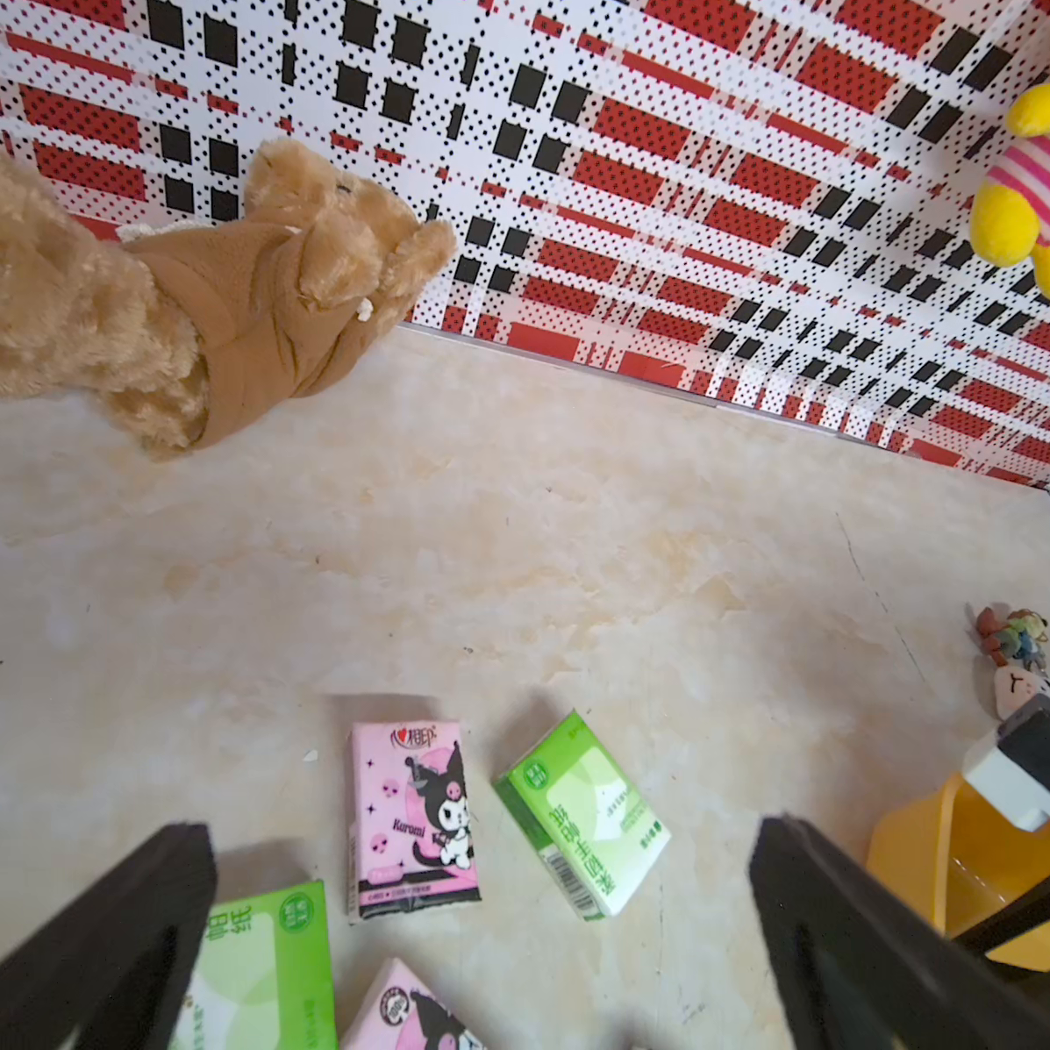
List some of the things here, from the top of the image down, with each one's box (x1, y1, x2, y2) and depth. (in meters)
small colorful figurine: [975, 606, 1047, 672], 0.478 m
green white box: [495, 711, 671, 920], 0.277 m
pink Kuromi box: [349, 721, 481, 922], 0.249 m
green white box: [170, 882, 337, 1050], 0.211 m

